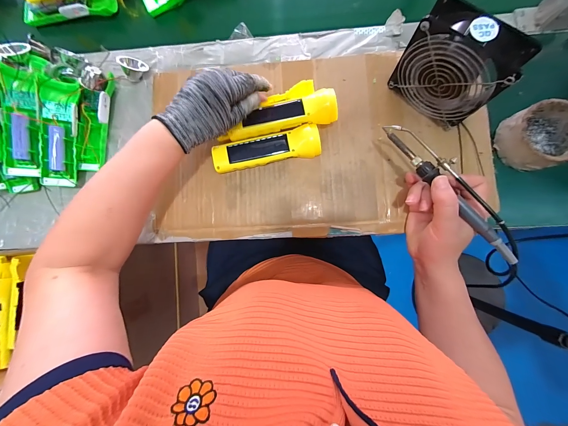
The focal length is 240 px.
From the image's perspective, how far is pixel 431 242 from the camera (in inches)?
11.71

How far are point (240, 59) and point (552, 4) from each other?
48.0cm

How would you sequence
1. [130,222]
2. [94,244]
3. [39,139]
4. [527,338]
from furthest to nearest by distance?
[527,338] > [39,139] > [130,222] > [94,244]

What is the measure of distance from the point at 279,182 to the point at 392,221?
0.588ft

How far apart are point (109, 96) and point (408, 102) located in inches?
18.77

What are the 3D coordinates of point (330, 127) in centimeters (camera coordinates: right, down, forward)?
(7.4, -13.4, 38.0)

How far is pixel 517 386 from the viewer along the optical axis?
1.19 metres

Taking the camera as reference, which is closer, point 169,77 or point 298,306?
point 298,306

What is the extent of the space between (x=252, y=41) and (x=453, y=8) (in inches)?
11.22

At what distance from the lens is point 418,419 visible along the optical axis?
0.19m

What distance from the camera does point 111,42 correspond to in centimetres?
48.9

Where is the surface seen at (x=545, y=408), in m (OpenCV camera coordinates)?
(1.181, 0.884, 1.088)

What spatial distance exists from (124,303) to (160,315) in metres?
0.14

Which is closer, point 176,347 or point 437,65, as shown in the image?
point 176,347

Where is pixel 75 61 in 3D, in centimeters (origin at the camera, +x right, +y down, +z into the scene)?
(-34.2, -24.8, 39.6)

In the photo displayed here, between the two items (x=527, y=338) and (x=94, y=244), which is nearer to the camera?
(x=94, y=244)

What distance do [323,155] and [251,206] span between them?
136mm

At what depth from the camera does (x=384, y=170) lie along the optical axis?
1.194 feet

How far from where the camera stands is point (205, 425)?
0.18 m

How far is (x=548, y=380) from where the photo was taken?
41.18 inches

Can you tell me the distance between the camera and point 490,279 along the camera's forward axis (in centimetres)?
101.6

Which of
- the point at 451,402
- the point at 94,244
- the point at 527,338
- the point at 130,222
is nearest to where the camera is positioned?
the point at 451,402

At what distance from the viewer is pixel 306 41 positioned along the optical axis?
0.40 m
